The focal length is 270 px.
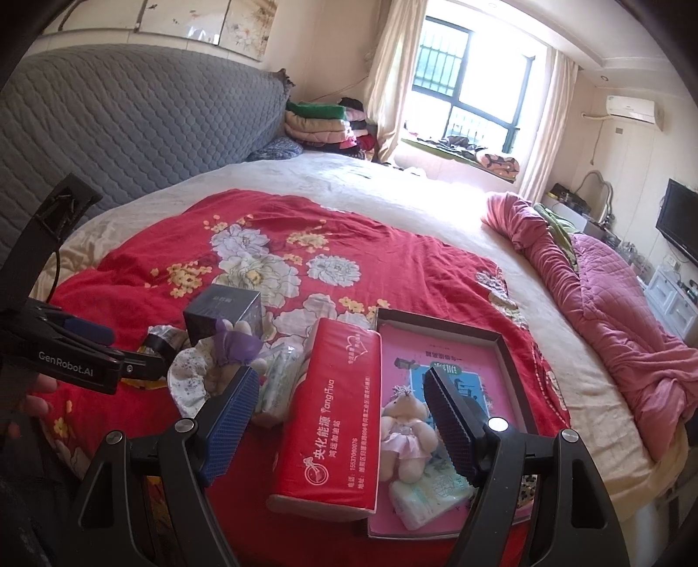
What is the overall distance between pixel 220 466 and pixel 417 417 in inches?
8.89

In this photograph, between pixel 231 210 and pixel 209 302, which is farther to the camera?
pixel 231 210

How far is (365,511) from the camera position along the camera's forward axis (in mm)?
138

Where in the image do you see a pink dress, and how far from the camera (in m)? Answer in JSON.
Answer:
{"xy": [405, 432], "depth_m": 0.231}

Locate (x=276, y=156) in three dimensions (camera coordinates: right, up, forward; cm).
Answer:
(-36.2, 76.8, 127.7)

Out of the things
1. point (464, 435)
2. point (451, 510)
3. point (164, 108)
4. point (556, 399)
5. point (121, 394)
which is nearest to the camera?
point (464, 435)

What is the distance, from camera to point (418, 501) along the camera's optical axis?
7.05 inches

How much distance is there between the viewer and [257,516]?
0.564ft

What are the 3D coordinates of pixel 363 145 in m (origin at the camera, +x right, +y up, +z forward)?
(0.174, 1.357, 2.115)

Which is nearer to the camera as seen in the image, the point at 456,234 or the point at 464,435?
the point at 464,435

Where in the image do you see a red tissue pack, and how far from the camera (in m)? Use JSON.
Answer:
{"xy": [331, 418], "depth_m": 0.186}

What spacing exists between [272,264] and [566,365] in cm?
63.3

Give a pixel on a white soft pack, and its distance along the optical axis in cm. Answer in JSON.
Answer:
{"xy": [432, 488], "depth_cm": 19.0}

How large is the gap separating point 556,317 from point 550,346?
18.4 cm

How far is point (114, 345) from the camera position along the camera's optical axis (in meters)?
0.267

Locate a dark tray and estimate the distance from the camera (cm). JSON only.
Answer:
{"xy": [505, 349], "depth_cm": 37.2}

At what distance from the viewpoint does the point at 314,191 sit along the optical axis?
2.954 feet

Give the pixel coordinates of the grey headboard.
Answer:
(131,122)

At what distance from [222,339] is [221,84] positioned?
50.13 inches

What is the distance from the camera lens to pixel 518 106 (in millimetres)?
2348

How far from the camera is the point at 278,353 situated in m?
0.260

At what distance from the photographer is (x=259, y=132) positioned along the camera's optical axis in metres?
1.288

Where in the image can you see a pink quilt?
(610,305)
